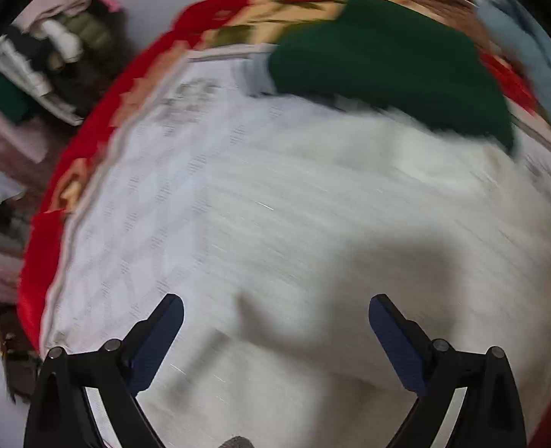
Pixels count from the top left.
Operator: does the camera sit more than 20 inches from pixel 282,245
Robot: no
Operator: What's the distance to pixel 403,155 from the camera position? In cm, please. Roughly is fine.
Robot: 19
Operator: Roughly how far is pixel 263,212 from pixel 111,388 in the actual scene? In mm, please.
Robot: 164
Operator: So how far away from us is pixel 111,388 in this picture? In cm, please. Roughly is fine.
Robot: 4
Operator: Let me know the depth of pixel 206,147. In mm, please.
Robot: 289
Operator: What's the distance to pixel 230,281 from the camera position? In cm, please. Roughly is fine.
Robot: 18
